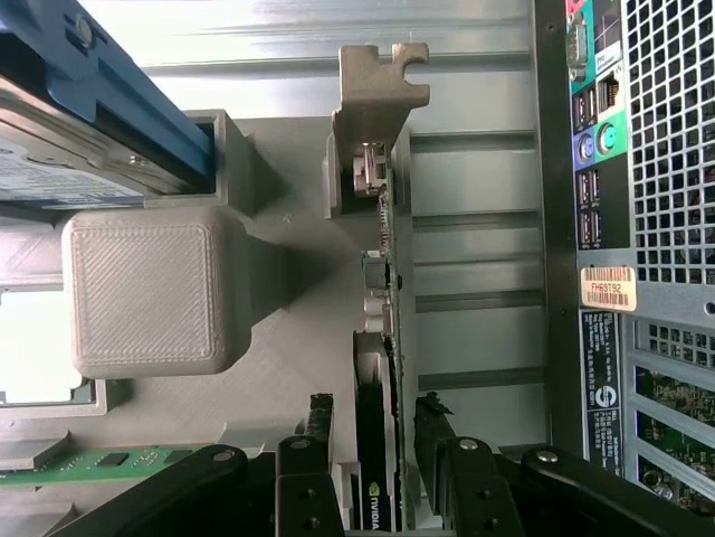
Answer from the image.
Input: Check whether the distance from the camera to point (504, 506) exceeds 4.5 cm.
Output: yes
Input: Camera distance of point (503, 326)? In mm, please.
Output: 222 mm
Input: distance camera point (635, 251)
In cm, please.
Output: 17 cm
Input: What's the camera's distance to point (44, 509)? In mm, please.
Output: 208 mm
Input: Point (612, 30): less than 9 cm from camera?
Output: no
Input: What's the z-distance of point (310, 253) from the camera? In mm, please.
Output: 213 mm
